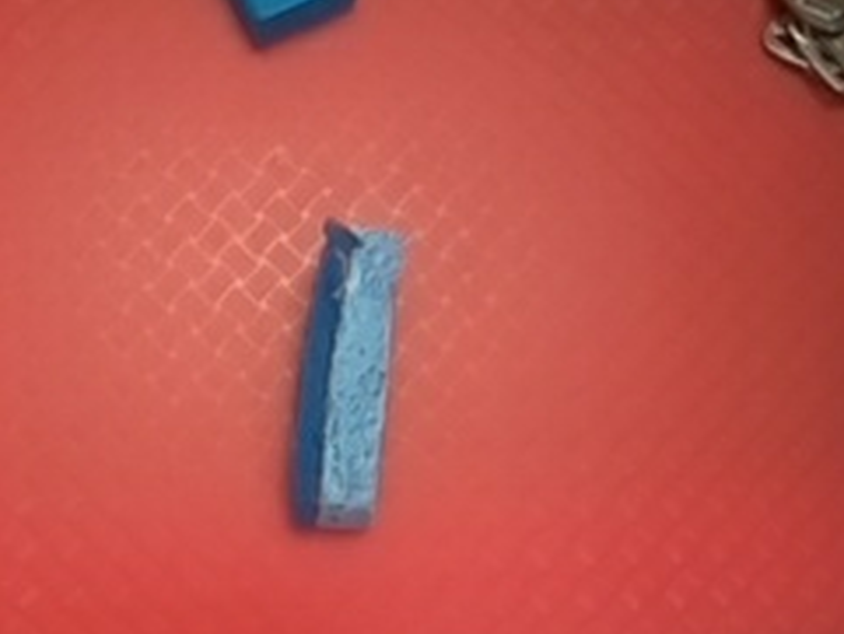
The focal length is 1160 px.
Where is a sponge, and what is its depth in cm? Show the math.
Pixel: (348, 376)
Endpoints: (330, 531), (359, 227)
Span in pixels = √((359 − 330)² + (531 − 227)²) = 305 px
Real span ≈ 7.0 cm
Distance from the camera = focal length × real span / span in pixels = 1160 × 7.0 / 305 = 26.6 cm
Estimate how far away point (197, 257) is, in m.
0.283
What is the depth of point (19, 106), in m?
0.284
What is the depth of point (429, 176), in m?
0.285
